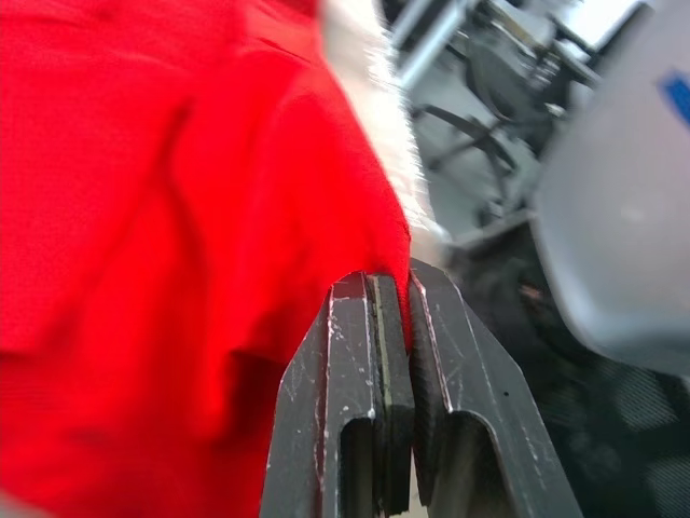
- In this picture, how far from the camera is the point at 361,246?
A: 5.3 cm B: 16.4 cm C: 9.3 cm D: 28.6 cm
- C
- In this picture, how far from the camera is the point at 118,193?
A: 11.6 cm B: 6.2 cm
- A
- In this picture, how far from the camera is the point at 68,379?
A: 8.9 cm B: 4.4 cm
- A
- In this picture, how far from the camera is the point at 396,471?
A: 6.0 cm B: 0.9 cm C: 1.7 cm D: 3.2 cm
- A
